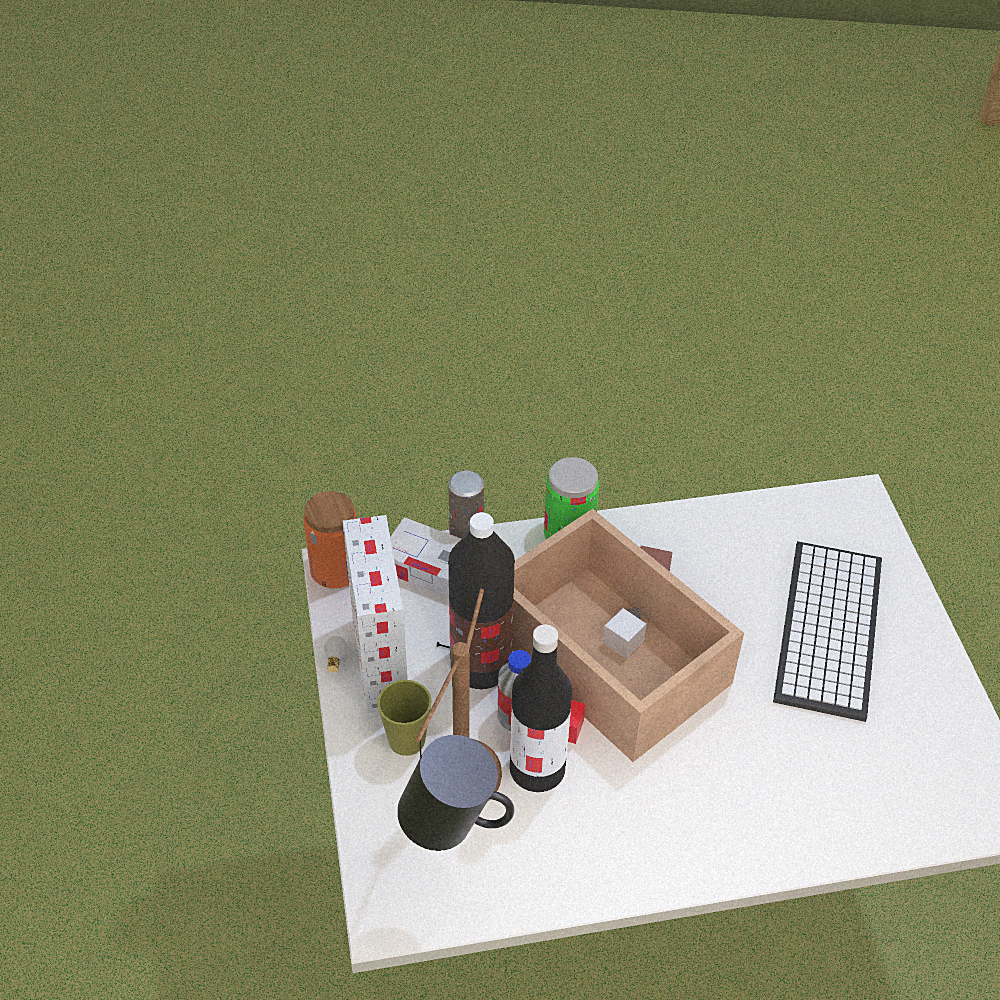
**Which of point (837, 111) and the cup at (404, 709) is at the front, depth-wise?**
cup at (404, 709)

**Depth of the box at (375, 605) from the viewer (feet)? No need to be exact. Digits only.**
6

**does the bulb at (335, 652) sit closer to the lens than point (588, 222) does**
yes

